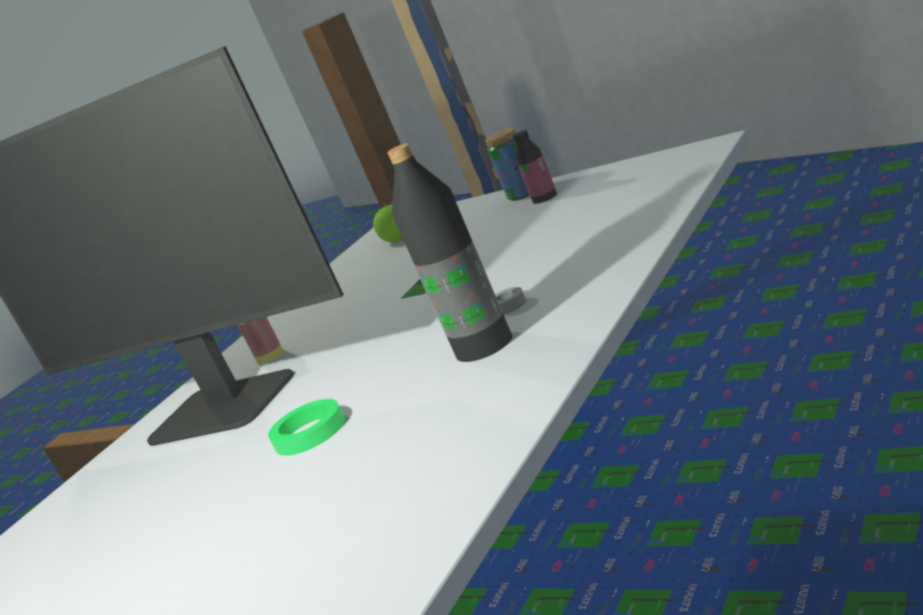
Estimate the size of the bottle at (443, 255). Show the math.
Actual span ~ 31.6 cm
Endpoints: (397, 146), (487, 357)
Span in the image = sqrt((487 - 397)**2 + (357 - 146)**2) = 229 px
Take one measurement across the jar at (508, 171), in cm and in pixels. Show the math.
Actual span ~ 14.4 cm
Endpoints: (499, 132), (515, 200)
Span in the image = sqrt((515 - 499)**2 + (200 - 132)**2) = 70 px
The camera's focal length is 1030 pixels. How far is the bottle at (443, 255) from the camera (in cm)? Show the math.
Distance from the camera = focal length * actual span / span in the image = 1030 * 31.6 / 229 = 142.1 cm
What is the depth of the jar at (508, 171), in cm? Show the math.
Distance from the camera = focal length * actual span / span in the image = 1030 * 14.4 / 70 = 211.9 cm
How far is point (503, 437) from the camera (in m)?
1.21
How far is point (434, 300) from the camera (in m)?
1.43
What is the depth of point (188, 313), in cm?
160.8
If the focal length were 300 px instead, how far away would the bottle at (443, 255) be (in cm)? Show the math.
Distance from the camera = focal length * actual span / span in the image = 300 * 31.6 / 229 = 41.4 cm
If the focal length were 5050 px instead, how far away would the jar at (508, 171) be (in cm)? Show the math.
Distance from the camera = focal length * actual span / span in the image = 5050 * 14.4 / 70 = 1038.9 cm
